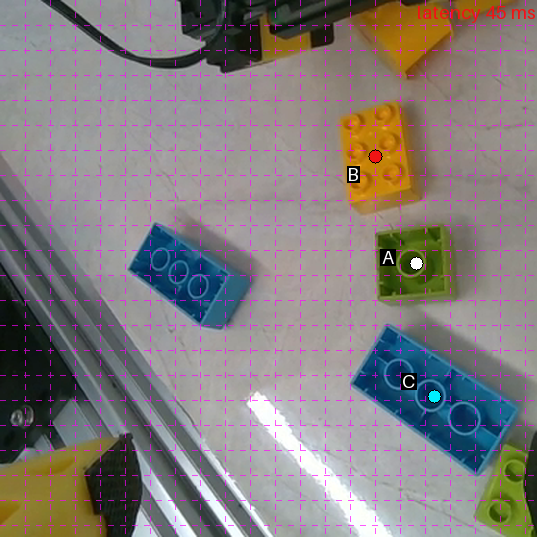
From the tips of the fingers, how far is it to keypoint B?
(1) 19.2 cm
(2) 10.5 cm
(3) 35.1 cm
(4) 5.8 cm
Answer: 1
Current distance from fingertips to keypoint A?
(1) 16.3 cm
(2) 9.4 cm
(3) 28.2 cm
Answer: 1
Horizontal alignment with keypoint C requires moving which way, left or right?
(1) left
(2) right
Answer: 2
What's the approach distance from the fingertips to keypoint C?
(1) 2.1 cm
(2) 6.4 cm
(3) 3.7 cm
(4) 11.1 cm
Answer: 4
